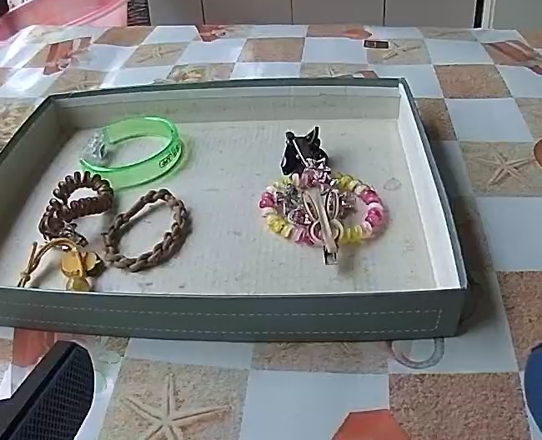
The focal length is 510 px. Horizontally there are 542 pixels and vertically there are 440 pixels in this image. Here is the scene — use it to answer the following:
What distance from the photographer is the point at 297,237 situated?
0.934ft

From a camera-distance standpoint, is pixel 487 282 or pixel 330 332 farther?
pixel 487 282

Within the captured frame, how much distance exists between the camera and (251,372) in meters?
0.232

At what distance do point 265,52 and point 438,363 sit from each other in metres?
0.373

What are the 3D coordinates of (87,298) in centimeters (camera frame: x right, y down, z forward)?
(-8.6, 3.7, 22.9)

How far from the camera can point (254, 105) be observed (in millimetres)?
389

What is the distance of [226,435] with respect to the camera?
0.208m

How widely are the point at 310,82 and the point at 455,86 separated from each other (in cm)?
14.3

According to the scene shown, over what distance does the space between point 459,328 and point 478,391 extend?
37mm

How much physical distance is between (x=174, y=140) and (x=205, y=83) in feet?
0.196

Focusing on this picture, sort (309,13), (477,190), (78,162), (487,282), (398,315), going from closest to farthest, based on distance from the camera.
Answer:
(398,315) < (487,282) < (477,190) < (78,162) < (309,13)

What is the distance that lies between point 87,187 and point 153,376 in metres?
0.149

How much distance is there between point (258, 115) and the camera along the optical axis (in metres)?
0.393

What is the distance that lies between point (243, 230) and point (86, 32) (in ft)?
1.422

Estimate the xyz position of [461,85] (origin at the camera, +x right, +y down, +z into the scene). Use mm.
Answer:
(169, -120, 423)

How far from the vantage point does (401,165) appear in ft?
1.123

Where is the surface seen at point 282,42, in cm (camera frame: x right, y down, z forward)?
(1.0, -18.5, 51.4)

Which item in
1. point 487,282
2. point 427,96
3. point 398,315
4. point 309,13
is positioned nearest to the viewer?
point 398,315

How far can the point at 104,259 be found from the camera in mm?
288

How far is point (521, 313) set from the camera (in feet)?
0.790

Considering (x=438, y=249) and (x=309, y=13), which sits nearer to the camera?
(x=438, y=249)

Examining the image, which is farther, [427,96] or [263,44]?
[263,44]

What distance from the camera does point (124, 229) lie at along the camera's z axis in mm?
307
